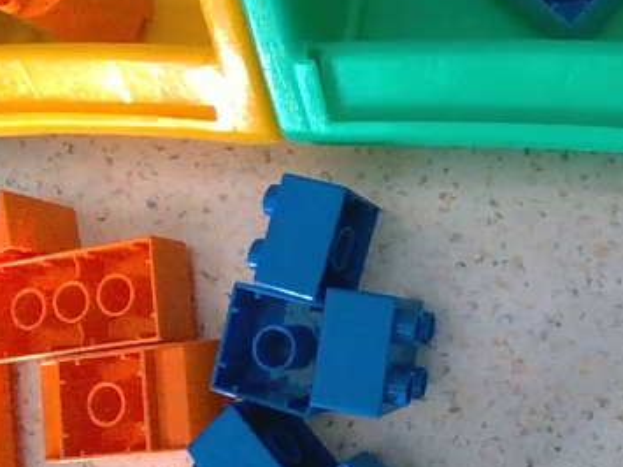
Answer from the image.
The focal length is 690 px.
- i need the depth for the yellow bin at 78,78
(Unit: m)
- 0.206 meters
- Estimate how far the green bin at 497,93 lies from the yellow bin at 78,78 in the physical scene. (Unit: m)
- 0.119 meters
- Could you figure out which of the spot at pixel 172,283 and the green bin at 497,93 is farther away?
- the spot at pixel 172,283
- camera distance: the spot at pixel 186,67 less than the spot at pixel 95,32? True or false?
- true
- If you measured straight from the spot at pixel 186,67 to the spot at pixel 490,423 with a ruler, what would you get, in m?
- 0.129 meters
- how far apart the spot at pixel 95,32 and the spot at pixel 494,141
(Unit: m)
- 0.132 meters
